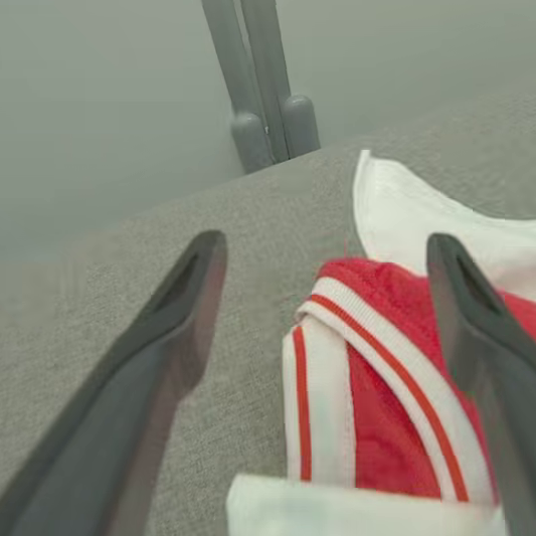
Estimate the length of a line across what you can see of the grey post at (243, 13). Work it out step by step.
Actual span ≈ 7.6 cm
Edges: (207, 24), (275, 5)
Apparent span = √((275 − 207)² + (24 − 5)²) = 71 px
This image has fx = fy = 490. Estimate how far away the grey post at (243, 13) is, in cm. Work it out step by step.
Depth = focal length × actual span ÷ apparent span = 490 × 7.6 ÷ 71 = 52.5 cm
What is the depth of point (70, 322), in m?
0.239
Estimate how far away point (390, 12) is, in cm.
58.2
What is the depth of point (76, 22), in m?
0.465
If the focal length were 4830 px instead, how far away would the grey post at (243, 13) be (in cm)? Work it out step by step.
Depth = focal length × actual span ÷ apparent span = 4830 × 7.6 ÷ 71 = 517.0 cm
